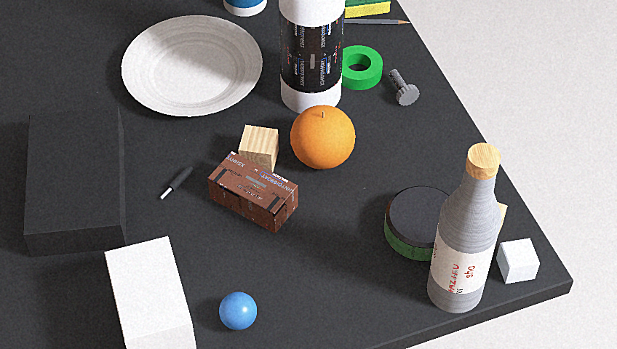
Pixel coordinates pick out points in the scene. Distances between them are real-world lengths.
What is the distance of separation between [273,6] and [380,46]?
0.161 m

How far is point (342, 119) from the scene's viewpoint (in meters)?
1.173

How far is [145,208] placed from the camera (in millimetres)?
1174

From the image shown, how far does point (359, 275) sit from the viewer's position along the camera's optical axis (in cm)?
111.9

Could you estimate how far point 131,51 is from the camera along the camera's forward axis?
4.273ft

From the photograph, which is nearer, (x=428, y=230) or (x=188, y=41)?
(x=428, y=230)

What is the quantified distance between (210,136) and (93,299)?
0.257m

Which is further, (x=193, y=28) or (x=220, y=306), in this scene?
(x=193, y=28)

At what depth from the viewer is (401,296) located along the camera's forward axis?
110.2 centimetres

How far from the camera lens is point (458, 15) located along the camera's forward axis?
2.726m

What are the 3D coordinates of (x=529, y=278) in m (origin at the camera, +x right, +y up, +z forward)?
(0.242, -0.114, 1.113)

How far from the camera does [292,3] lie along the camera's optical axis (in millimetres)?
1126

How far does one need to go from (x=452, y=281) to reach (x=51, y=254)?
1.454 ft

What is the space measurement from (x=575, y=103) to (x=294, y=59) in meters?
1.502

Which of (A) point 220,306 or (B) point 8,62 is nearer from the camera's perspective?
(A) point 220,306

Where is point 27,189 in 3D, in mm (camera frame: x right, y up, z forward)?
(-313, -17, 1132)

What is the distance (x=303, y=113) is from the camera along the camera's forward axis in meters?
1.183
